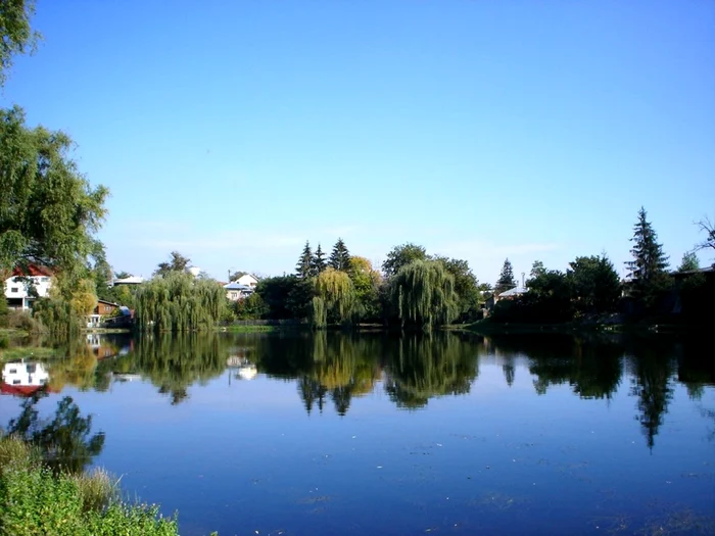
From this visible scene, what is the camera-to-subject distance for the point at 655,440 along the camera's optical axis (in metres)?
13.9

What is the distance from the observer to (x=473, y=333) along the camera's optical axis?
58.7 meters

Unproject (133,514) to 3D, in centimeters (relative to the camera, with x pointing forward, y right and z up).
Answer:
(699, -248, -272)

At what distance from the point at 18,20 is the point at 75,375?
17.4 m

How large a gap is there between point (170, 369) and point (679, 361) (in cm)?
2336

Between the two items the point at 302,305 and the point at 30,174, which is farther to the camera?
the point at 302,305

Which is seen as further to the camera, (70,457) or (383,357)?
(383,357)

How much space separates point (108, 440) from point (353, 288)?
55887 mm

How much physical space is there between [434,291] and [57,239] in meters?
42.4

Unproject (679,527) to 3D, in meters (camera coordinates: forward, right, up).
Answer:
(8.90, 4.54, -3.66)

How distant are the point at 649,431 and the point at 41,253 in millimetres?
18767

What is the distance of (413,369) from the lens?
28.8 m

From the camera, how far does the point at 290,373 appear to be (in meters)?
27.9

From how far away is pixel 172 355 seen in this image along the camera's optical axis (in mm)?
36594

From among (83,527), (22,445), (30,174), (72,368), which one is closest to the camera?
(83,527)

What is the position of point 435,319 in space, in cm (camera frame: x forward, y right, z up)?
(5941, 735, -481)

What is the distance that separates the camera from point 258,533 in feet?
29.3

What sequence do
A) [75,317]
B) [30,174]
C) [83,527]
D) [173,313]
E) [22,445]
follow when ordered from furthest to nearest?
[173,313]
[75,317]
[30,174]
[22,445]
[83,527]

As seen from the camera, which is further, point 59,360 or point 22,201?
point 59,360

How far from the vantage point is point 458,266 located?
70188 mm

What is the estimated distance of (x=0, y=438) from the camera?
13023 millimetres

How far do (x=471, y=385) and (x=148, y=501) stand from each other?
1520 centimetres

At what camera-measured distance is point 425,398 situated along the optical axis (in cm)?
2028
